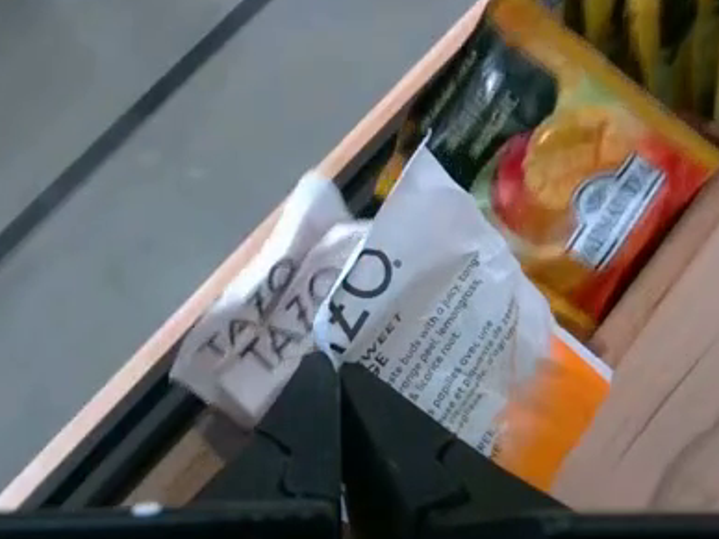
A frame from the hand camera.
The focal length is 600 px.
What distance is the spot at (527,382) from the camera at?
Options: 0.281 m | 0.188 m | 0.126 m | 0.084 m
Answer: 0.126 m
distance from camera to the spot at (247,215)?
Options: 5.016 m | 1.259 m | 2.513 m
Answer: 1.259 m
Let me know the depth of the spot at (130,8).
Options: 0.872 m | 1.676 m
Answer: 1.676 m
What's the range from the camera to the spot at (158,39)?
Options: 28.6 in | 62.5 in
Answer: 62.5 in
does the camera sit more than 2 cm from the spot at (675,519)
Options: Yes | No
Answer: Yes
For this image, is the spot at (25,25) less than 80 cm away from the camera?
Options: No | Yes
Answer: No
